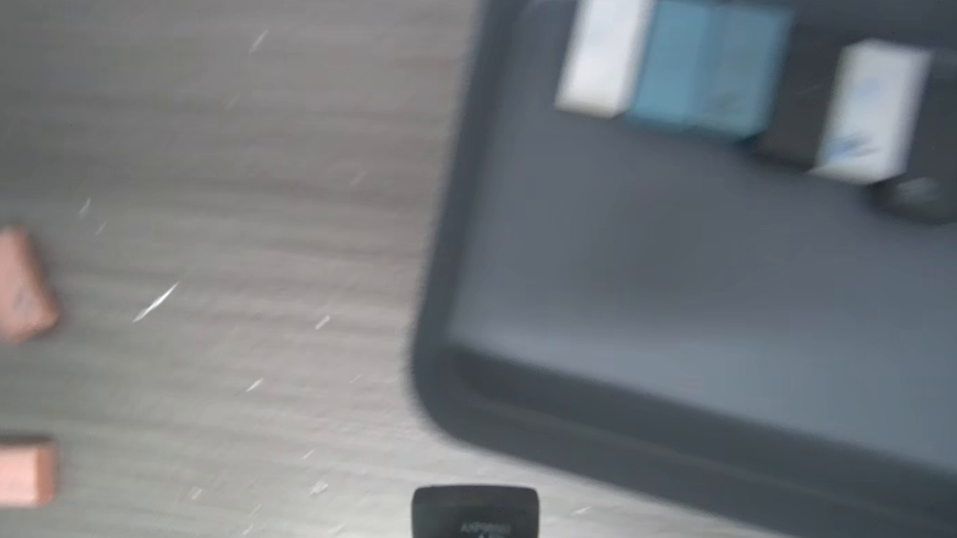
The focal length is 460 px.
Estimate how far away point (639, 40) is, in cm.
17.9
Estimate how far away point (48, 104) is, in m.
0.23
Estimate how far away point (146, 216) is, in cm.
22.3
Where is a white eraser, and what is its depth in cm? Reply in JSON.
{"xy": [616, 3], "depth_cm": 18.0}
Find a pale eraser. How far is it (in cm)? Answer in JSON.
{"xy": [882, 69], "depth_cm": 17.0}
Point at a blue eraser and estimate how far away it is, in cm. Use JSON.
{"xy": [666, 97], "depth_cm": 17.9}
